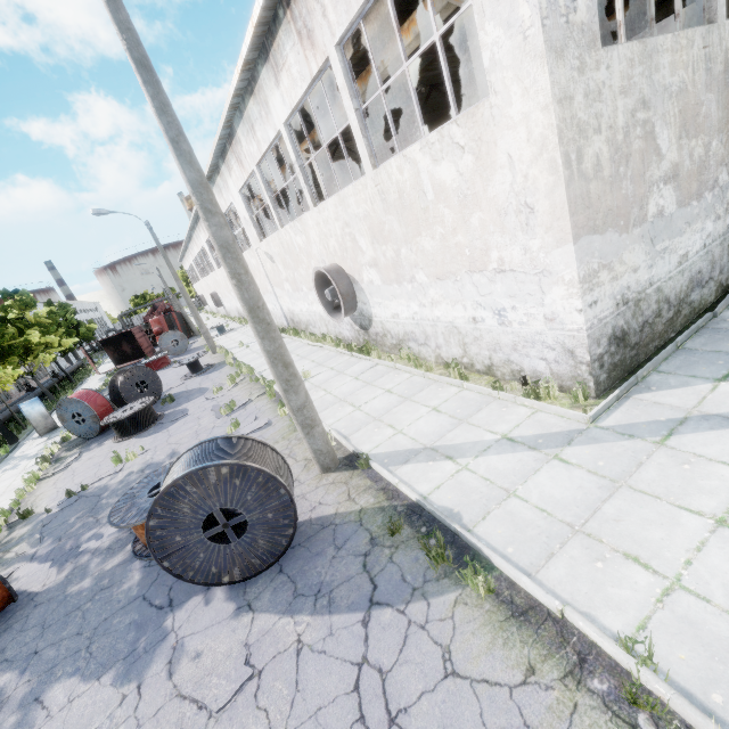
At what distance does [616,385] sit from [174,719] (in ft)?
27.2

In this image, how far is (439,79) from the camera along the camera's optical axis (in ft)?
66.1

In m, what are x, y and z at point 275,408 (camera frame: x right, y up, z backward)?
(-2.91, -1.43, -11.87)

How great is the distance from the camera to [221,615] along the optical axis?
5.23 metres

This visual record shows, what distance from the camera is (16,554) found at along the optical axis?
8.97m

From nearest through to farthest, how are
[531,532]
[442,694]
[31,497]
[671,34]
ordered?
[442,694]
[531,532]
[671,34]
[31,497]

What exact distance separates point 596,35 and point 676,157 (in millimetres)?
2988

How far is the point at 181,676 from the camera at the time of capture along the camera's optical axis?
4.61 meters

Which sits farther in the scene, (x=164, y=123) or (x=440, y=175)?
(x=440, y=175)

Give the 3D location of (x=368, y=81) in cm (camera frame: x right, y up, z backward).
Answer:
(13, 914, -1177)

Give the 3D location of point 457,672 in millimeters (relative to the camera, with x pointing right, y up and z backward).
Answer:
(927, -3077, -3641)

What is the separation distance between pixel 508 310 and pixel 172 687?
794cm

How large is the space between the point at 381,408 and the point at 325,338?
8.69 m

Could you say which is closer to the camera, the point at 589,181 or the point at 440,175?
the point at 589,181

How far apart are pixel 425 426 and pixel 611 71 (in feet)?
22.0

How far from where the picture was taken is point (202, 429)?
487 inches

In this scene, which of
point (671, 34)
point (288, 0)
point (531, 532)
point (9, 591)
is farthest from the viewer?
point (288, 0)

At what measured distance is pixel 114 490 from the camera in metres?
10.4

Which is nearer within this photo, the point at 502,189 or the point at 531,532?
the point at 531,532

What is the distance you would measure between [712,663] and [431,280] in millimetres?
7681

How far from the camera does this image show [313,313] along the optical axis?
1772 cm

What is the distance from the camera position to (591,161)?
5.66 m

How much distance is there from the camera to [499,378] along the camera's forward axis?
8625 millimetres
